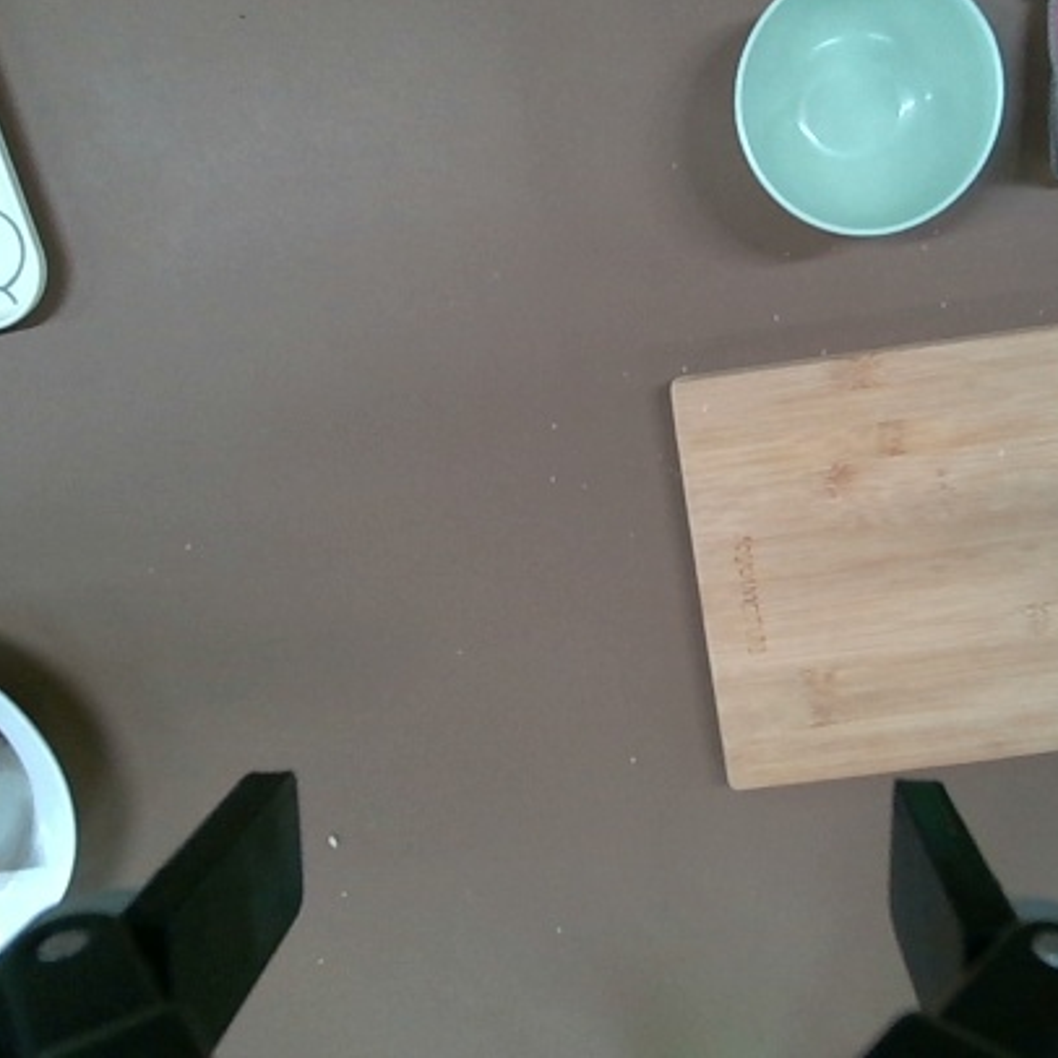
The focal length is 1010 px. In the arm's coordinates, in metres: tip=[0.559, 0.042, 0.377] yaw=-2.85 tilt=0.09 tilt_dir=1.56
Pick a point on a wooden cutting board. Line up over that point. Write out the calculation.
Wooden cutting board: at (921, 548)
Where the gripper would land: (661, 406)
Gap right in the image ~ 0.137 m
Gap up in the image ~ -0.077 m
Image right, in the arm's axes = (cos(yaw), sin(yaw)) = (cos(-2.85), sin(-2.85)) = (-0.958, -0.287)
Image up, in the arm's axes = (-sin(yaw), cos(yaw)) = (0.287, -0.958)
Move = gap right * image right + gap up * image up = 0.137 * (-0.958, -0.287) + (-0.077) * (0.287, -0.958) = (-0.153, 0.034) m
Target = tip + move = (0.559, 0.042) + (-0.153, 0.034) = (0.406, 0.076) m
Distance to move = sqrt((-0.153)**2 + 0.034**2) = 0.157 m
Lined up before the move (within 0.02 m)? 0.157 >= 0.02, so no
